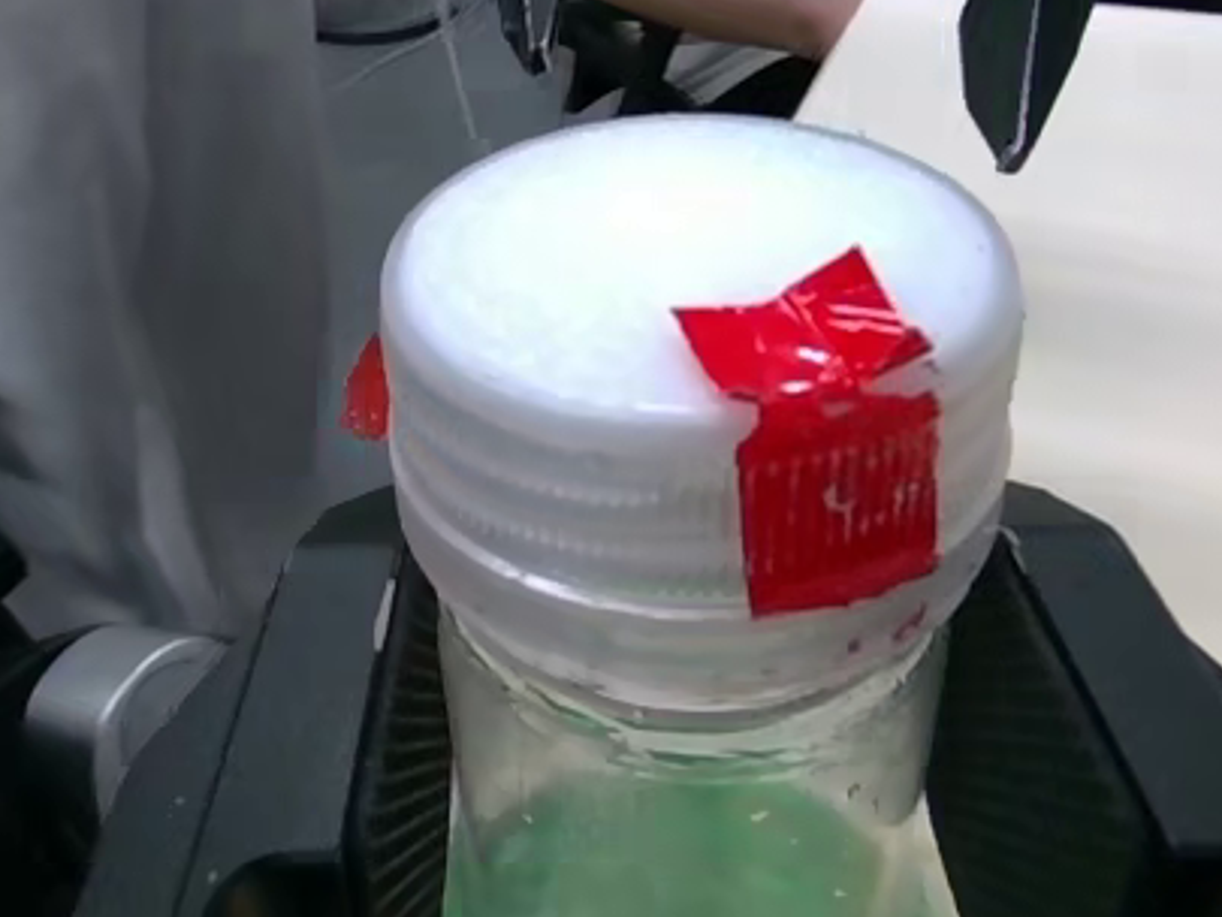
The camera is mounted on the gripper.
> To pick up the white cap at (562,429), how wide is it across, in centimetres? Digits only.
3.3
